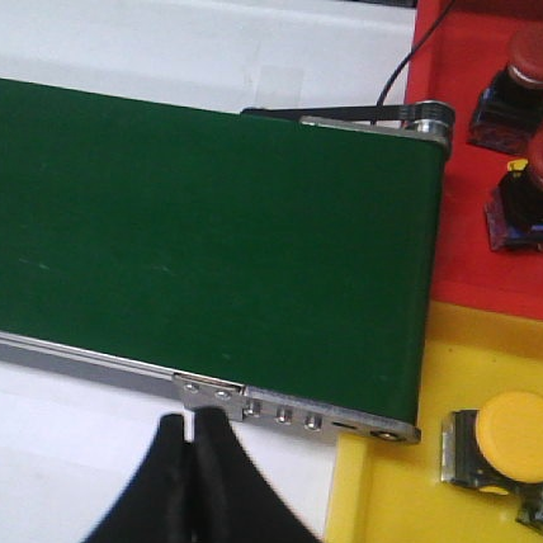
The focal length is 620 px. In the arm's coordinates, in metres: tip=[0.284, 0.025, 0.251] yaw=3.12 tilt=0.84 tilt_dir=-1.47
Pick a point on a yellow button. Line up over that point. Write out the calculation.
Yellow button: at (523, 431)
Where the gripper would land: (251, 541)
Error right in the image: about 0.114 m
Error up in the image: about 0.036 m
Image right, in the arm's axes = (cos(yaw), sin(yaw)) = (cos(3.12), sin(3.12)) = (-1.000, 0.022)
Image up, in the arm's axes = (-sin(yaw), cos(yaw)) = (-0.022, -1.000)
Move = error right * image right + error up * image up = 0.114 * (-1.000, 0.022) + 0.036 * (-0.022, -1.000) = (-0.115, -0.033) m
Target = tip + move = (0.284, 0.025) + (-0.115, -0.033) = (0.169, -0.008) m
Distance to move = sqrt((-0.115)^2 + (-0.033)^2) = 0.120 m
Lined up to begin with (within 0.02 m)? 0.120 >= 0.02, so no
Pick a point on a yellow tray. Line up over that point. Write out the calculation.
Yellow tray: at (401, 525)
Where the gripper would land: (251, 541)
Error right in the image: about 0.073 m
Error up in the image: about 0.011 m
Image right, in the arm's axes = (cos(yaw), sin(yaw)) = (cos(3.12), sin(3.12)) = (-1.000, 0.022)
Image up, in the arm's axes = (-sin(yaw), cos(yaw)) = (-0.022, -1.000)
Move = error right * image right + error up * image up = 0.073 * (-1.000, 0.022) + 0.011 * (-0.022, -1.000) = (-0.073, -0.009) m
Target = tip + move = (0.284, 0.025) + (-0.073, -0.009) = (0.211, 0.016) m
Distance to move = sqrt((-0.073)^2 + (-0.009)^2) = 0.074 m
Lined up to begin with (within 0.02 m)? 0.074 >= 0.02, so no
